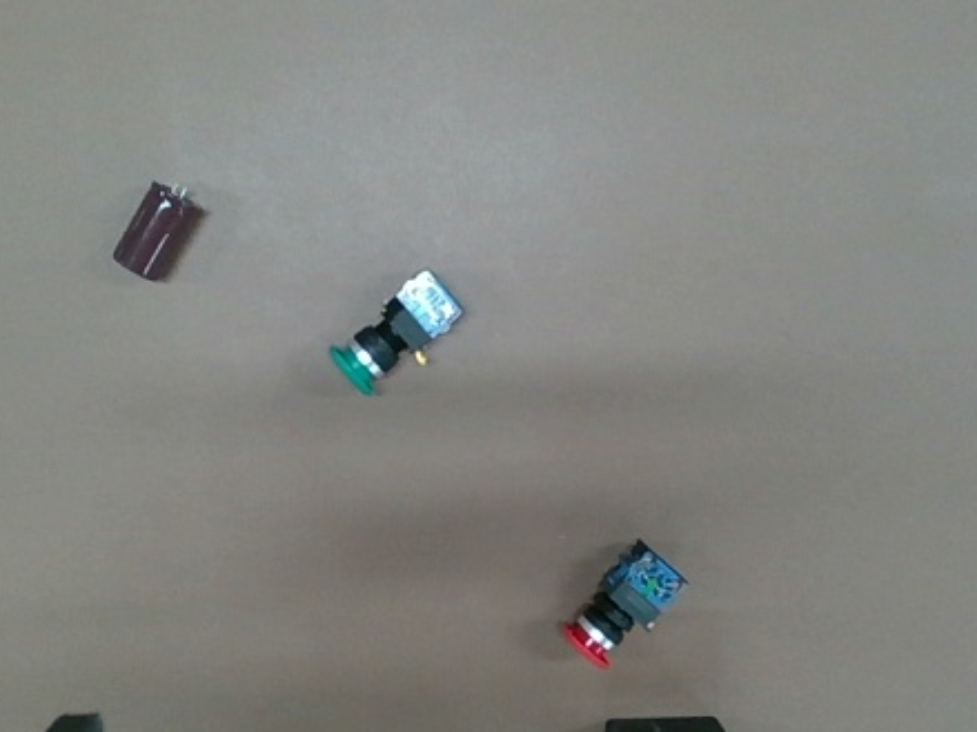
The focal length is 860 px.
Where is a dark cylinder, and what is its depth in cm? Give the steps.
Pixel: (165, 221)
Edges: (135, 271), (184, 189)
Apparent size = √((184 - 135)² + (271 - 189)²) = 96 px
Actual size ≈ 5.5 cm
Depth = focal length × actual size / apparent size = 860 × 5.5 / 96 = 49.3 cm
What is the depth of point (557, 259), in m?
0.519
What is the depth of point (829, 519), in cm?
54.9
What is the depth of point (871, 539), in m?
0.551
